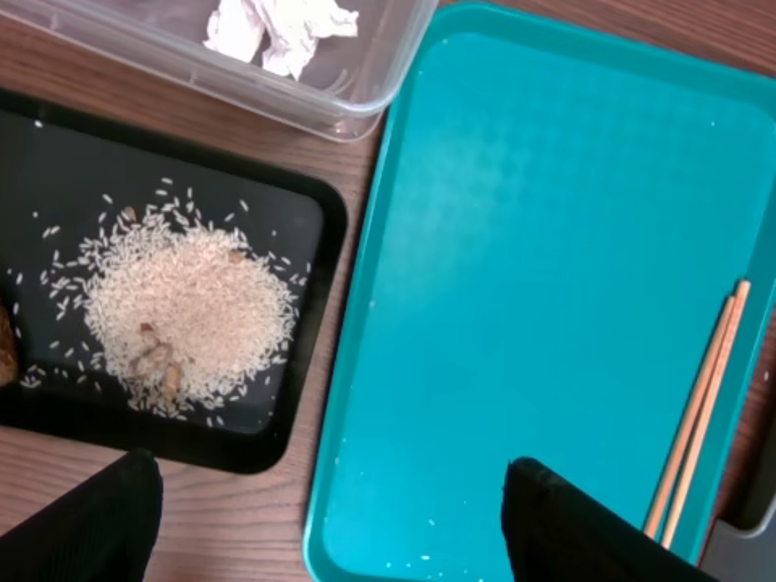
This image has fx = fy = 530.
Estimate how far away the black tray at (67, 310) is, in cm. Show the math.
Actual span ≈ 19.8 cm
Opposite edges: (43, 432), (106, 122)
Span in the image = √((106 − 43)² + (432 − 122)²) = 316 px
Distance = focal length × actual span ÷ span in the image = 530 × 19.8 ÷ 316 = 33.2 cm
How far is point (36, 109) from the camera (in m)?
0.311
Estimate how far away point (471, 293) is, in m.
0.364
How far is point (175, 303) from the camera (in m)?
0.337
